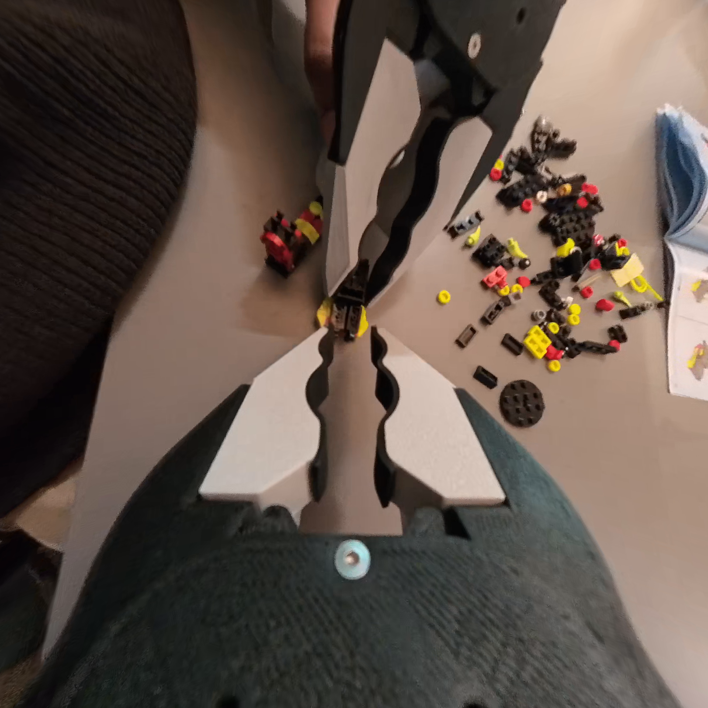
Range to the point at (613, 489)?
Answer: 20.8 centimeters
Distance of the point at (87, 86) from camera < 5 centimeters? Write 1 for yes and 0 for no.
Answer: 0
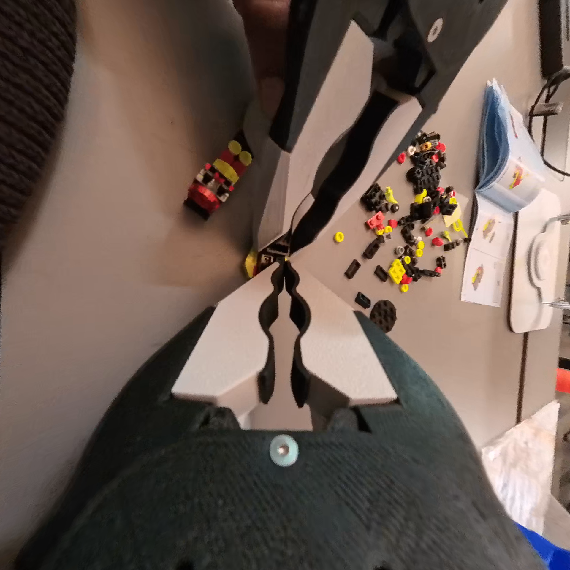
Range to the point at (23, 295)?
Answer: 10.9 centimeters
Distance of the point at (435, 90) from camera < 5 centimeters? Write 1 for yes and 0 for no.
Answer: 0
